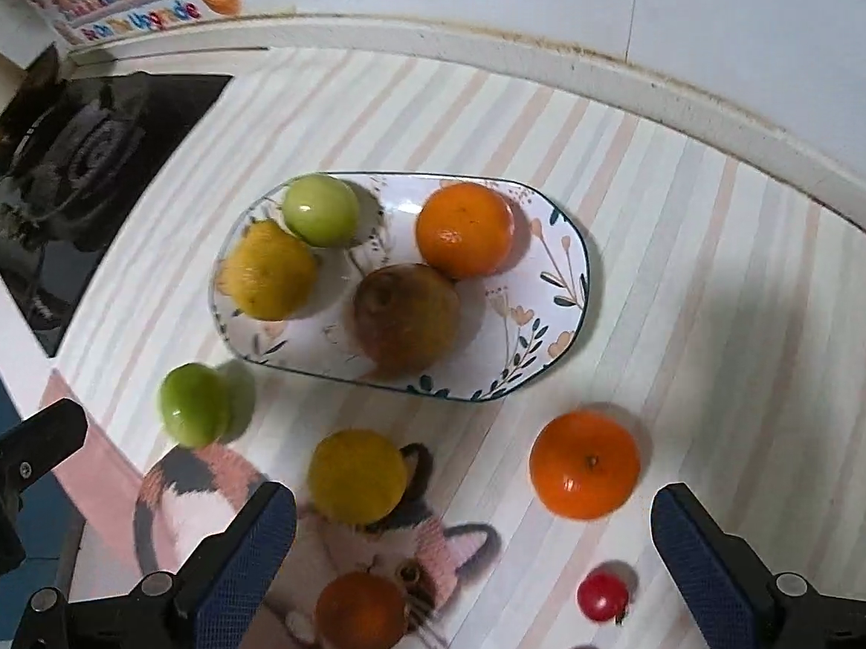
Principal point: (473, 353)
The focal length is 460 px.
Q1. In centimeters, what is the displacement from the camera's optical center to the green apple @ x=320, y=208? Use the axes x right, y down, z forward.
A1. -10.0, -10.0, 28.2

